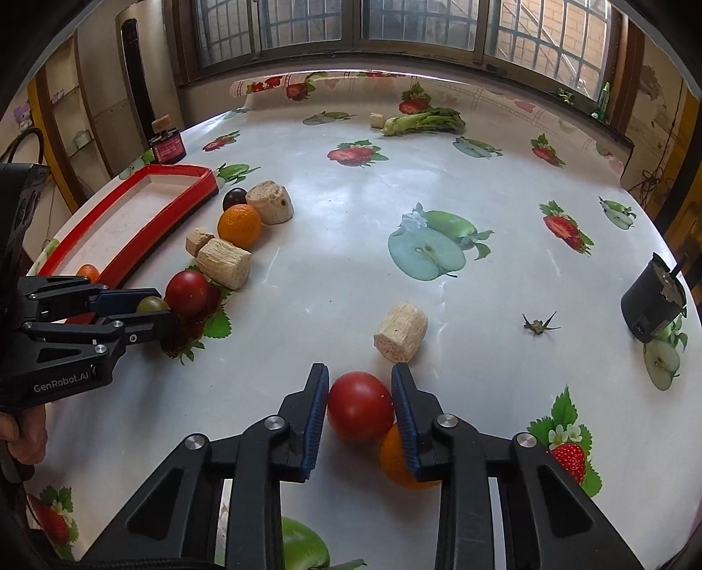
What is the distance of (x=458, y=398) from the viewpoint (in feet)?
0.441

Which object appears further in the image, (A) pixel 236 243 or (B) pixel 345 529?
(A) pixel 236 243

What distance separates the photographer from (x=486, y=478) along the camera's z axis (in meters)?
0.053

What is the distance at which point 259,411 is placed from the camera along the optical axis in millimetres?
130

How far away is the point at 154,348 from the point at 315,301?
12.3cm

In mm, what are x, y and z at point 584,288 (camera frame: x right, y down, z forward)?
(203, -12, 180)

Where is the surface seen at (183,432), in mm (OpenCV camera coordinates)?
(-101, 75, 118)

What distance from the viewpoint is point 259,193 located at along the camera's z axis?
7.93 inches

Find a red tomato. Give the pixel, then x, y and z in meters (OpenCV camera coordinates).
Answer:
(361, 407), at (0.001, 0.044, 0.107)

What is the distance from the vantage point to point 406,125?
0.337m

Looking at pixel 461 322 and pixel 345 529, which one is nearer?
pixel 345 529

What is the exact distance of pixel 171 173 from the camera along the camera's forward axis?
10.57 inches

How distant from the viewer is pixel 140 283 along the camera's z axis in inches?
7.18

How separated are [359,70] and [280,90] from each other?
215 mm

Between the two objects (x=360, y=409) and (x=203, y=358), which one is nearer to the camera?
(x=360, y=409)

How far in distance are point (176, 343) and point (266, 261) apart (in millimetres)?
90

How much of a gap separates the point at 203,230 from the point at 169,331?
8.4cm

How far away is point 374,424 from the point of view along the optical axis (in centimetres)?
10.6
